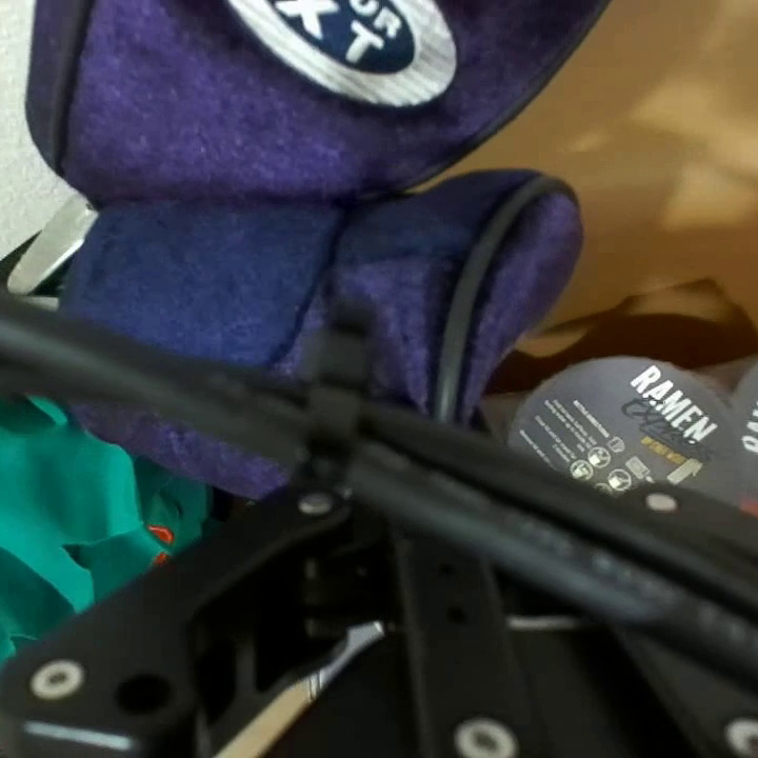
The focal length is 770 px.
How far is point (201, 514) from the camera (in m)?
0.440
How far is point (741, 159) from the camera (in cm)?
39.6
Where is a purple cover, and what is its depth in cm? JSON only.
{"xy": [207, 98], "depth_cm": 19.1}
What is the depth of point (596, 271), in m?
0.438
